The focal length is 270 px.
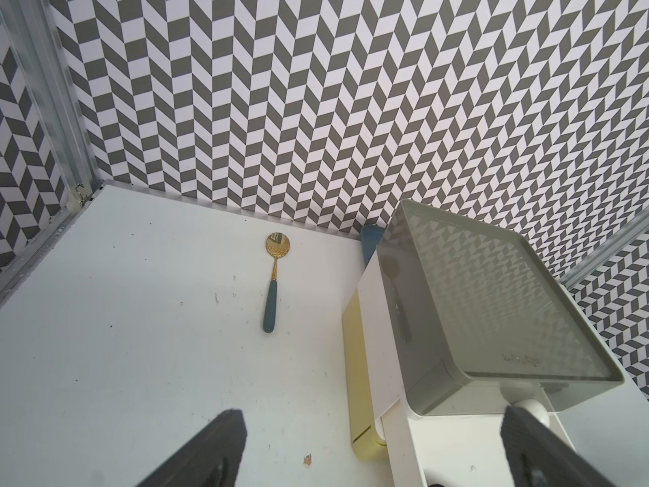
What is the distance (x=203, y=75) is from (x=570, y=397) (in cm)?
58.1

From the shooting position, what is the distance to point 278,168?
1.717 feet

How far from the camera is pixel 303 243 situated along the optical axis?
546 mm

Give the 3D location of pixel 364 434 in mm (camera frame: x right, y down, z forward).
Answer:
(46, 205, 297)

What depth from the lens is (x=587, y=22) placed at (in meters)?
0.385

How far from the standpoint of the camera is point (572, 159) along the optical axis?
1.730ft

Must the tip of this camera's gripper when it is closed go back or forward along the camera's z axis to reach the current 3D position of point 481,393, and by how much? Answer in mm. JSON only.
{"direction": "forward", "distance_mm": 106}

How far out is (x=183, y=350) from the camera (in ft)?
1.167

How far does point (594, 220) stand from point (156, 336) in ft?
3.177

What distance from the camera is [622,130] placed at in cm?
49.0

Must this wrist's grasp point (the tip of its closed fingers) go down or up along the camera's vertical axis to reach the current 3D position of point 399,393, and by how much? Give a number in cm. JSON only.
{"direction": "down", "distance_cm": 7.7}

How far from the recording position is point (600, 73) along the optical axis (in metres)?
0.428

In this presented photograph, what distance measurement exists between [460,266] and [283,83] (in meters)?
0.359

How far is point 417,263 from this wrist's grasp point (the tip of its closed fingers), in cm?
17.9

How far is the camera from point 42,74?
41.2 cm

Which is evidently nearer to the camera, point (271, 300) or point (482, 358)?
point (482, 358)

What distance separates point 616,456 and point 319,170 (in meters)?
0.720

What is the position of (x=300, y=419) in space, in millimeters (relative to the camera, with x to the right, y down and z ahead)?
(-28, 203, 330)

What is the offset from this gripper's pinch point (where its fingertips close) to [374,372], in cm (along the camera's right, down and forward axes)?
(4.5, 8.3, 20.9)

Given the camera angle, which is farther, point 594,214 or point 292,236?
point 594,214

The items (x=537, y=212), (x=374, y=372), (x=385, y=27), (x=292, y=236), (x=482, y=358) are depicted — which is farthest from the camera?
(x=537, y=212)

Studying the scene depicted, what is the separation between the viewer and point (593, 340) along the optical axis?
0.803ft

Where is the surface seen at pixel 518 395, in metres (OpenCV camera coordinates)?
(0.168, 0.123, 0.209)

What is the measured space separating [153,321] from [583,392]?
1.597 feet

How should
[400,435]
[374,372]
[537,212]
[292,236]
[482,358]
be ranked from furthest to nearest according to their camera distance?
1. [537,212]
2. [292,236]
3. [374,372]
4. [400,435]
5. [482,358]

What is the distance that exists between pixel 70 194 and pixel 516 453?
61.7cm

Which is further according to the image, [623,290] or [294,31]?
[623,290]
